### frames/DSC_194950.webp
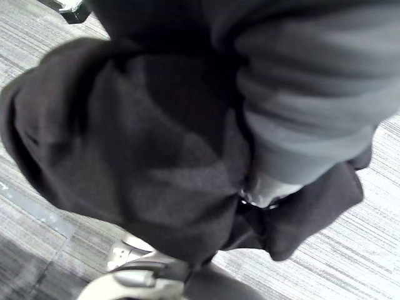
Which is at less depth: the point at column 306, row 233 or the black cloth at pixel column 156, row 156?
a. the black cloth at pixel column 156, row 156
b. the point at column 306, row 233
a.

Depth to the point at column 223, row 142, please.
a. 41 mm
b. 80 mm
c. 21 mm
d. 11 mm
b.

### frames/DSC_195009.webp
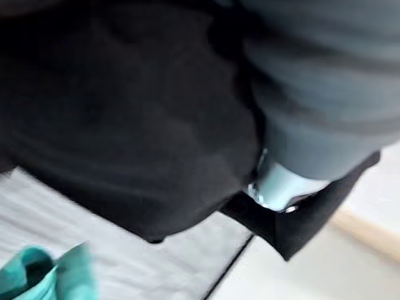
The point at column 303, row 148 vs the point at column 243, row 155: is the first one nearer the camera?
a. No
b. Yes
b.

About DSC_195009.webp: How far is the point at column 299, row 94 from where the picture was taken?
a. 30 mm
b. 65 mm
b.

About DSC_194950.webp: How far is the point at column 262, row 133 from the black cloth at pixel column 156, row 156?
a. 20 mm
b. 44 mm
b.

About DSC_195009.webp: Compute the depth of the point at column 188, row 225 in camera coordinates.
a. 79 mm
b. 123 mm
b.

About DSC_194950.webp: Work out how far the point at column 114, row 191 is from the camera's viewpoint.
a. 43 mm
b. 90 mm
b.

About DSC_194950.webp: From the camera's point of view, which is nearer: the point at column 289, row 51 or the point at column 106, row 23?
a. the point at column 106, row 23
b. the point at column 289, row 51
b.

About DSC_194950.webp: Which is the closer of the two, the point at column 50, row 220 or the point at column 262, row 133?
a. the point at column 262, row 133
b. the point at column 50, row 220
a.

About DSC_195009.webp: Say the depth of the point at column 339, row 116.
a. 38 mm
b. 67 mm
b.

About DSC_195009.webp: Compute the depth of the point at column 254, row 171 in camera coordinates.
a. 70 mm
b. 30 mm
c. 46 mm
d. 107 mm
d.

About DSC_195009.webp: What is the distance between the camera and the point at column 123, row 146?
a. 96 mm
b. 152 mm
a.

